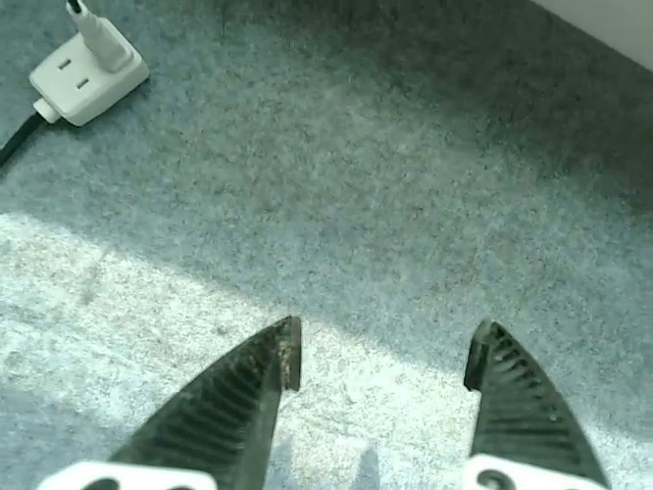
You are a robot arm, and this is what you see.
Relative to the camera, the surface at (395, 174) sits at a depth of 11.0 in.
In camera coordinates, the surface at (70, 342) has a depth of 9.4 in.
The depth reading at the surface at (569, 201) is 11.9 in.
